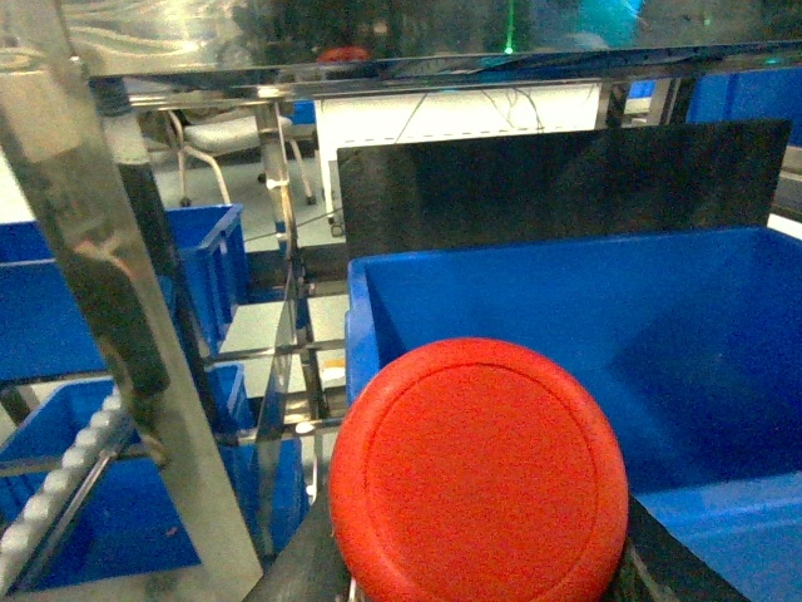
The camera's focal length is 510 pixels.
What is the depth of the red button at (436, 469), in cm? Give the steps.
True size ≈ 3.9 cm
Edges: (331, 469), (624, 469)
Size in the image = 624 - 331 = 293 px
Distance = focal length * true size / size in the image = 510 * 3.9 / 293 = 6.8 cm
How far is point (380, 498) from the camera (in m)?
0.06
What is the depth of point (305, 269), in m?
1.05
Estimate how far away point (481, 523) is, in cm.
6.4
